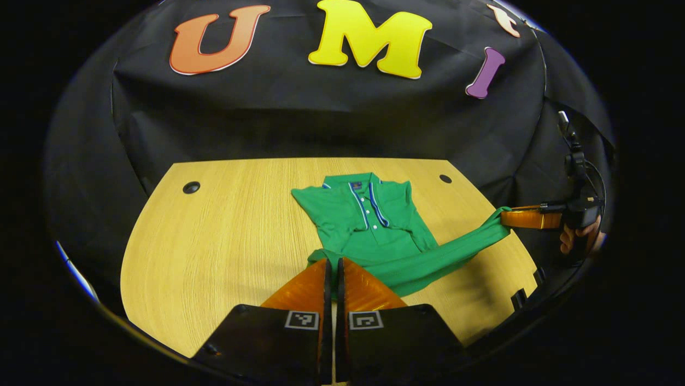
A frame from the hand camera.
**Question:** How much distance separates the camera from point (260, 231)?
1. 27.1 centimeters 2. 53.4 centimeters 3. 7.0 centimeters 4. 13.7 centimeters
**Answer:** 1.

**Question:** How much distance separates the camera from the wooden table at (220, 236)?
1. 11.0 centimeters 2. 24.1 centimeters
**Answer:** 2.

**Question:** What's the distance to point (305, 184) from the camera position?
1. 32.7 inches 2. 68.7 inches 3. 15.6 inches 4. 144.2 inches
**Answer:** 3.

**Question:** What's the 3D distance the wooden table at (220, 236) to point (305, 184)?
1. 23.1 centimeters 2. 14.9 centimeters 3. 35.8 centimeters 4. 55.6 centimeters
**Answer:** 1.

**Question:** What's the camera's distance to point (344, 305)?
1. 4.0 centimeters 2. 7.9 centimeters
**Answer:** 2.

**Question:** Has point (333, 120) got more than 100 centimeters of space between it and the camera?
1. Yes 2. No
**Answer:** 2.

